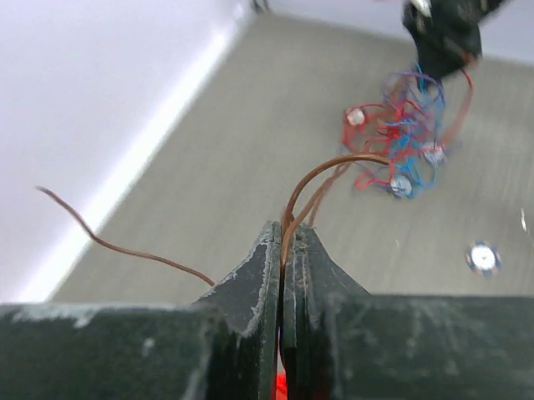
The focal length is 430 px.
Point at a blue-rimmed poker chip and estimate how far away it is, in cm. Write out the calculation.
Location: (482, 256)
Edge pixels: (467, 250), (498, 267)
Apparent span = √((498 − 467)² + (267 − 250)²) = 35 px
Physical span ≈ 4.1 cm
Depth = focal length × physical span / apparent span = 430 × 4.1 / 35 = 50.4 cm
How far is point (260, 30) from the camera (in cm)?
83.2
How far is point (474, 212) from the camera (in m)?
0.571
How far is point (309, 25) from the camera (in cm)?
82.0
